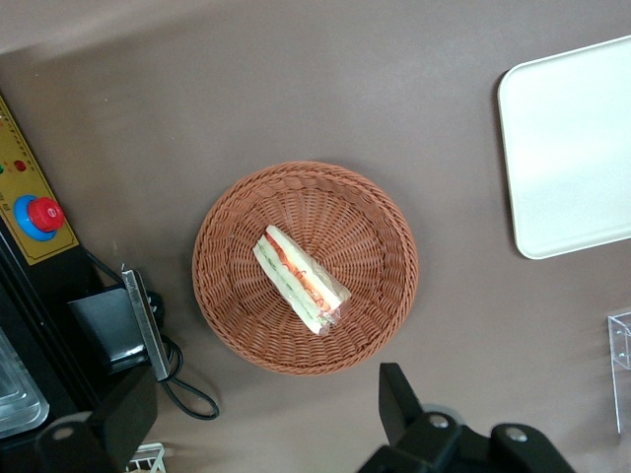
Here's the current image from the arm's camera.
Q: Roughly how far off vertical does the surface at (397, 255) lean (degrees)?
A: 24
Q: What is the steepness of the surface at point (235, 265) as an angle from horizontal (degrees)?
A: 1
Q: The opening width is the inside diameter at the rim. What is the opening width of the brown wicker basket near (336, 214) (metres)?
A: 0.273
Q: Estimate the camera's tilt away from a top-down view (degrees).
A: 14
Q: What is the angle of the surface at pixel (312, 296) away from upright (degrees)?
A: 47
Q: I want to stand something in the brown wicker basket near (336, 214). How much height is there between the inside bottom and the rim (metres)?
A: 0.043
